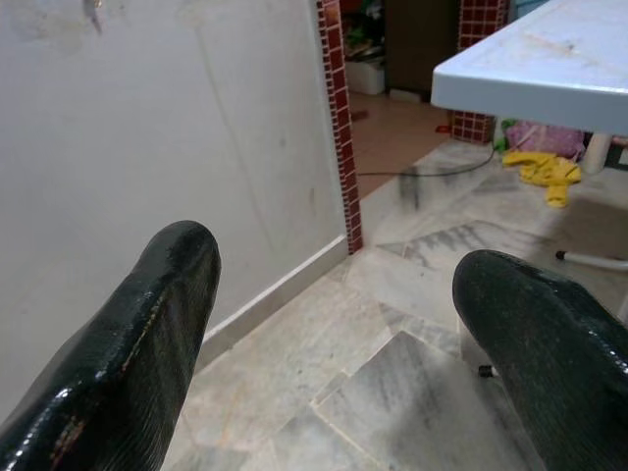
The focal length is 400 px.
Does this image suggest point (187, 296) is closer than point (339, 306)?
Yes

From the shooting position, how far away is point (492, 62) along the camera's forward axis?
0.472 metres

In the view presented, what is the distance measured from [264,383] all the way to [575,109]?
0.867m

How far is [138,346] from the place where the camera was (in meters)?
0.060

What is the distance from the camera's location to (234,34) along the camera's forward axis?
821mm

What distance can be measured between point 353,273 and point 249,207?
426 mm

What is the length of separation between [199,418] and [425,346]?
57.8 cm

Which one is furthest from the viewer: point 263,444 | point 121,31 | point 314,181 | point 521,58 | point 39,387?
point 314,181

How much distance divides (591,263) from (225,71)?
107.6 centimetres

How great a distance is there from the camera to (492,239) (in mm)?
1261

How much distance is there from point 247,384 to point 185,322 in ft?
3.259

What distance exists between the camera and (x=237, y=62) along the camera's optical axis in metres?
0.844

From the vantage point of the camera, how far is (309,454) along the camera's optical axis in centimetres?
84.3

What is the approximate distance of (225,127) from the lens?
0.870m

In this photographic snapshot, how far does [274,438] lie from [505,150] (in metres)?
1.357

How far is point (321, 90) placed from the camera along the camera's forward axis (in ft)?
3.308

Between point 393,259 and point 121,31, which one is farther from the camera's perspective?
point 393,259

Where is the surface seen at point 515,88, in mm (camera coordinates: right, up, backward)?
(217, 157, -422)

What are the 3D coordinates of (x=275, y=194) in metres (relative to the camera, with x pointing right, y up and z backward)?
(-0.100, 0.103, -1.026)

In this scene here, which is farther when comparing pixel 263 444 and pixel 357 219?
pixel 357 219

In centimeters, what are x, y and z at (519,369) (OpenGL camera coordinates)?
(4.1, -2.7, -7.9)

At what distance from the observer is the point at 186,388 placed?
83mm

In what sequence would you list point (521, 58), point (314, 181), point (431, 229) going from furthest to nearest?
point (431, 229)
point (314, 181)
point (521, 58)
